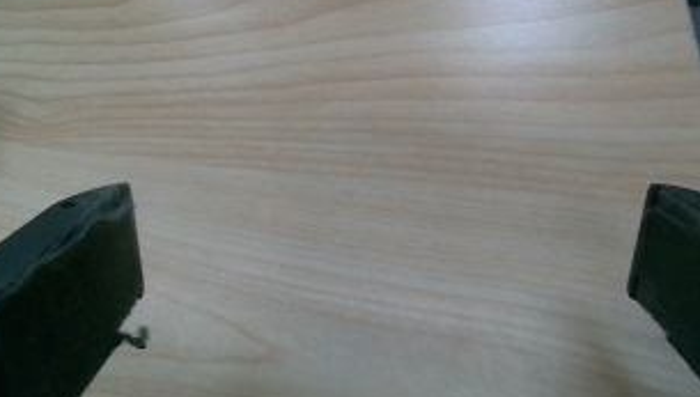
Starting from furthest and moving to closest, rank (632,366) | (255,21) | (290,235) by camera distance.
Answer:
1. (255,21)
2. (290,235)
3. (632,366)

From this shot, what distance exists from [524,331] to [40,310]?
0.093 meters

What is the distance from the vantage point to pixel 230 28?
182mm

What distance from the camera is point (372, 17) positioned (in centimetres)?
17.6

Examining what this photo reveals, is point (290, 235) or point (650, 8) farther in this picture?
point (650, 8)

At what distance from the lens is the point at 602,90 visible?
145 millimetres

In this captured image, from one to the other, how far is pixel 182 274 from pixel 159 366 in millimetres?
23

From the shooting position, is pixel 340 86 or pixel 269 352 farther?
pixel 340 86

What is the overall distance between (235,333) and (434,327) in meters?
0.047

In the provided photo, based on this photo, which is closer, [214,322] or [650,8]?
[214,322]

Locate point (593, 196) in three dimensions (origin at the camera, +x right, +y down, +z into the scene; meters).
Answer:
(0.062, -0.001, 0.127)

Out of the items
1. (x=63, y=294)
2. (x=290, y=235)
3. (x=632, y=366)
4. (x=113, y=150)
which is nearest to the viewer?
(x=63, y=294)

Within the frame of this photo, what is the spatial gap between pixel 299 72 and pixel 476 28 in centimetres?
6.1

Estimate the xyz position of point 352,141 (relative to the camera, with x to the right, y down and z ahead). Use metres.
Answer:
(0.001, -0.017, 0.147)

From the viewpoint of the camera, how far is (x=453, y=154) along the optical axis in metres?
0.140

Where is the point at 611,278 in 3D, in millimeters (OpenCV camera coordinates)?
(60, 18, 116)

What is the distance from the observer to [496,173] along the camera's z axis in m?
0.135

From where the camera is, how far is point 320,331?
118 mm

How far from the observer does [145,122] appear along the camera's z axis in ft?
0.527

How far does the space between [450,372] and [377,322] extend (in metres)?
0.019

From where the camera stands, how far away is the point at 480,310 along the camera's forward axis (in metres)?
0.116

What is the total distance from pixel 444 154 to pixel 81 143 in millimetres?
115

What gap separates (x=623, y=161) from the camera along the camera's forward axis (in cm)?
13.2
